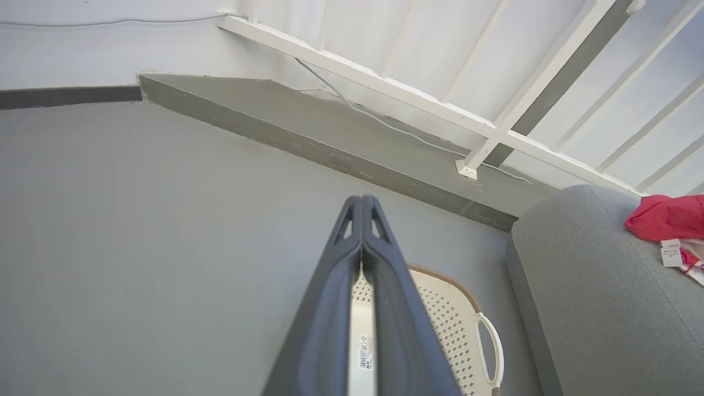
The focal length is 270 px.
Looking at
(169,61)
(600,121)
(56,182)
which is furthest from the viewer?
(600,121)

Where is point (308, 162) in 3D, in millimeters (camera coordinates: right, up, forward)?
(-128, 77, 802)

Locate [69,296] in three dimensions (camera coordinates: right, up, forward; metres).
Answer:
(-0.437, -0.169, 0.389)

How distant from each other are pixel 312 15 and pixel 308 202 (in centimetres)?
61.7

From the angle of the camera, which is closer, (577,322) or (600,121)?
(577,322)

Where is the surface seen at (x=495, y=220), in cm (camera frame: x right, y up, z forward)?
(46.9, -10.5, 86.4)

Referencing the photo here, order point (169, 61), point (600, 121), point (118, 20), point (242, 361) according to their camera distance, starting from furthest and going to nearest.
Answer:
point (600, 121) → point (169, 61) → point (118, 20) → point (242, 361)

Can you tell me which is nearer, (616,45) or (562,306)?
(562,306)

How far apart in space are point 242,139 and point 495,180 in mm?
872

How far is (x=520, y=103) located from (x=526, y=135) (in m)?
0.318

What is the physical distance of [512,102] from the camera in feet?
2.538

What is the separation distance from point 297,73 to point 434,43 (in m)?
0.479

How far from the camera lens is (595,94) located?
89.7 cm

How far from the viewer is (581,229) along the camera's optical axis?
53.5 cm

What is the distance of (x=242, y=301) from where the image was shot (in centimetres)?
48.1

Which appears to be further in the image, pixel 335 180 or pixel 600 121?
pixel 600 121

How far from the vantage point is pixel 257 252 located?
0.556 m

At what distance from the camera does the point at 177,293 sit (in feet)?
1.476

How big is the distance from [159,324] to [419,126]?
1006 millimetres

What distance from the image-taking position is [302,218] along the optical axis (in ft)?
2.150

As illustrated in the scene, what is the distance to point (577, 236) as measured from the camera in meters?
0.535

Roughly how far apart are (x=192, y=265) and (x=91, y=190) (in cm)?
26.9

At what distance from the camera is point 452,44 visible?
90.3 cm
